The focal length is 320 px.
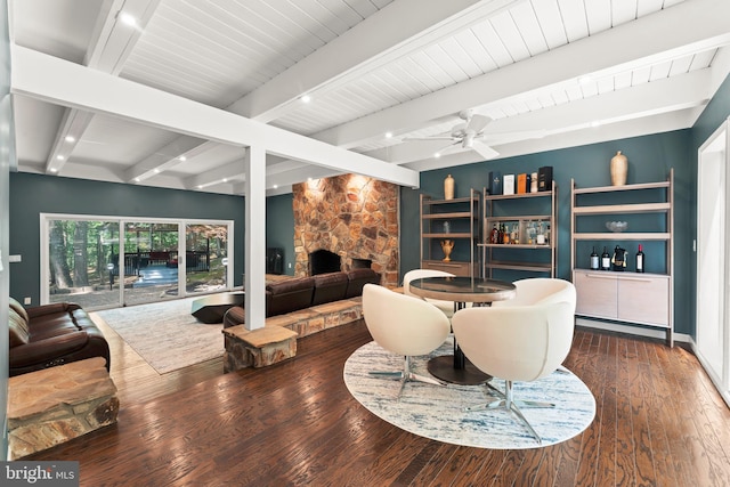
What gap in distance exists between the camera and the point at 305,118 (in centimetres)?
404

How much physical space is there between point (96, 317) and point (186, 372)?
155 inches

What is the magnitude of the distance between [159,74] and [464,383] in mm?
3836

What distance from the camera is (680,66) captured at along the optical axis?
9.39 feet

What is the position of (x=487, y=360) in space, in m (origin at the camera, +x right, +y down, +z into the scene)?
(0.79, 0.76, 2.06)

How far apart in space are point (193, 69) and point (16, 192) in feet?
18.8

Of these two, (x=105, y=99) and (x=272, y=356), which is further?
(x=272, y=356)

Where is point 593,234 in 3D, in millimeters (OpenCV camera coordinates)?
(2943, -117, 4102)

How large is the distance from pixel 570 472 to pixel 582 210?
3446 millimetres

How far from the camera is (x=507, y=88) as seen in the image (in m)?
2.82

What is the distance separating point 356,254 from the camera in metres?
6.70

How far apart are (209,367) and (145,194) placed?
5.73 m

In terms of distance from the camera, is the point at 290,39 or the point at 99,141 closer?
the point at 290,39

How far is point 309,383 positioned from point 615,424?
2.23m

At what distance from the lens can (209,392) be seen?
2.55 meters

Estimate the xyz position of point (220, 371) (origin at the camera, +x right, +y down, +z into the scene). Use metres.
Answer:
(-1.55, 1.37, 3.42)

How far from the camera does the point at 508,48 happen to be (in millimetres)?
2564

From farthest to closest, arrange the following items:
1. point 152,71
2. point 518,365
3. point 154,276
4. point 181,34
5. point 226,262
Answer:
point 226,262 → point 154,276 → point 152,71 → point 181,34 → point 518,365

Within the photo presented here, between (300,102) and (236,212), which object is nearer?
(300,102)

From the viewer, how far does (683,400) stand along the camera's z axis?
2.45 m

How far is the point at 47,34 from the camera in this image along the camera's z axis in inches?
89.8

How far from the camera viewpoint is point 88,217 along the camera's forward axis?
655cm

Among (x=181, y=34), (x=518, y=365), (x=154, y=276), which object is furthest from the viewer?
(x=154, y=276)
